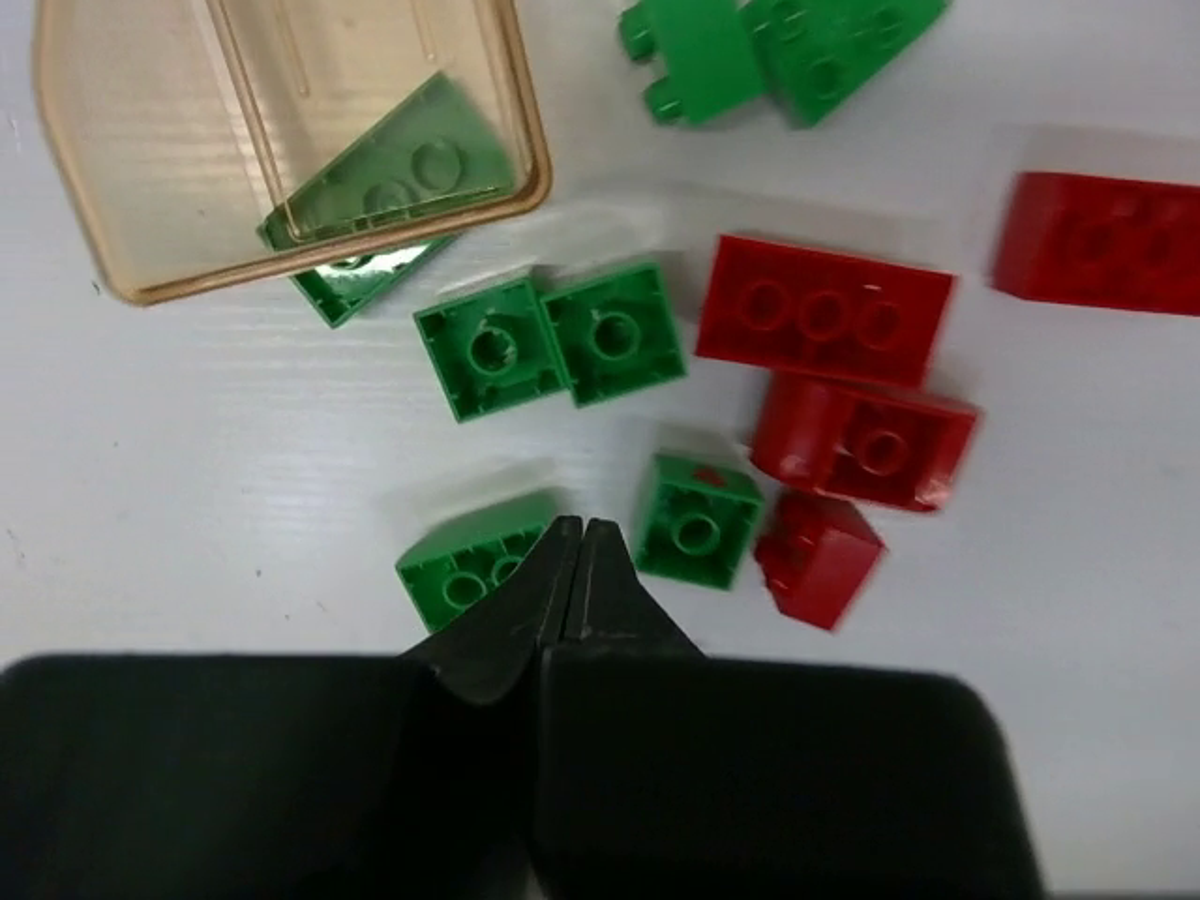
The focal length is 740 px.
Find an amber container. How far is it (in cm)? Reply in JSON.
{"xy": [130, 169], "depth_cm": 19.3}
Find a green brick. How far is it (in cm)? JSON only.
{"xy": [385, 188], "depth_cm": 18.2}
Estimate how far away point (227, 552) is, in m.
0.238
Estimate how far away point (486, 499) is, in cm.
23.3
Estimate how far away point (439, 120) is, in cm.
18.0
